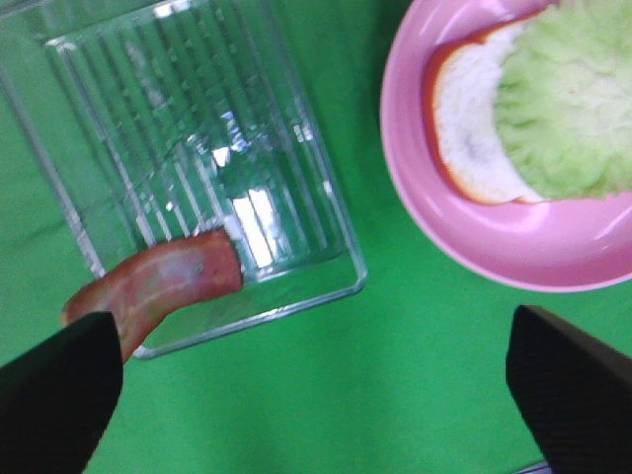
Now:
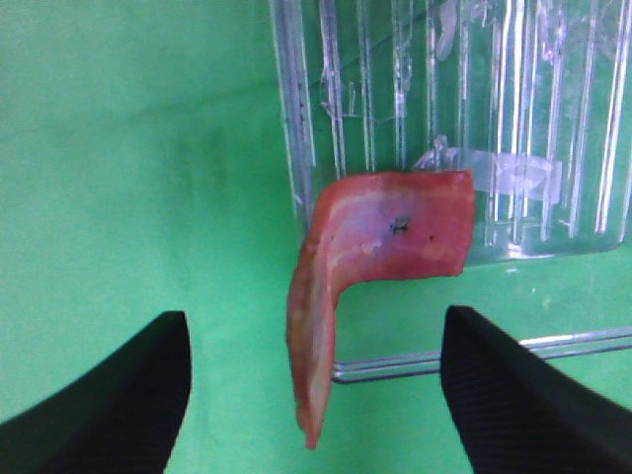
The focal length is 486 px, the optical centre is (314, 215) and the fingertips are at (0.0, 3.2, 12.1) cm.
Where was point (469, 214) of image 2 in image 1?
[231, 253]
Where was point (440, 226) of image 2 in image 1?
[218, 264]
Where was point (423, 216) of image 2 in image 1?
[206, 260]
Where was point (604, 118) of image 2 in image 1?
[296, 183]
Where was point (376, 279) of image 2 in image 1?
[193, 303]
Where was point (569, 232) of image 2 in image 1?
[305, 252]
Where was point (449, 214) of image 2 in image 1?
[220, 256]
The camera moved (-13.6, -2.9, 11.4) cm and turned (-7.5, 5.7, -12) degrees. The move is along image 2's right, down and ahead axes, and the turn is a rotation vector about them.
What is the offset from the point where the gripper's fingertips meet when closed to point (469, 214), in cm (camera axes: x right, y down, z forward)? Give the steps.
Match in image 1: (231, 253)
Lens distortion: small
Without the rotation = (231, 253) rotated by (7.5, -5.7, 12) degrees = (181, 166)
Shift in x = 181 − 469 = -288 px
Pixels from centre = 181 − 314 = -133 px
Depth = (focal length × move right − pixels from centre × move ahead) / shift = (486 × (-13.6) − (-133) × 11.4) / (-288) = (-6609.6 − (-1516.2)) / (-288) = -5093.4 / (-288) = 17.7 cm
Right of the camera = (x − centre x) × depth / focal length = (469 − 314) × 17.7 / 486 = 5.6 cm
Down from the camera = (y − centre y) × depth / focal length = (214 − 215) × 17.7 / 486 = 0.0 cm
Offset = (right, down, depth) − fingertips = (5.6, 0.0, 17.7) − (0.0, 3.2, 12.1) = (5.6, -3.2, 5.6) cm
Would the fingertips close on that exact spot? no
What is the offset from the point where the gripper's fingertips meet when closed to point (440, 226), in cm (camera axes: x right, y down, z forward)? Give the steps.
Match in image 1: (218, 264)
Lens distortion: small
Without the rotation = (218, 264) rotated by (7.5, -5.7, 12) degrees = (165, 174)
Shift in x = 165 − 440 = -275 px
Pixels from centre = 165 − 314 = -149 px
Depth = (focal length × move right − pixels from centre × move ahead) / shift = (486 × (-13.6) − (-149) × 11.4) / (-275) = (-6609.6 − (-1698.6)) / (-275) = -4911 / (-275) = 17.9 cm
Right of the camera = (x − centre x) × depth / focal length = (440 − 314) × 17.9 / 486 = 4.6 cm
Down from the camera = (y − centre y) × depth / focal length = (226 − 215) × 17.9 / 486 = 0.4 cm
Offset = (right, down, depth) − fingertips = (4.6, 0.4, 17.9) − (0.0, 3.2, 12.1) = (4.6, -2.8, 5.8) cm
Would the fingertips close on that exact spot? no
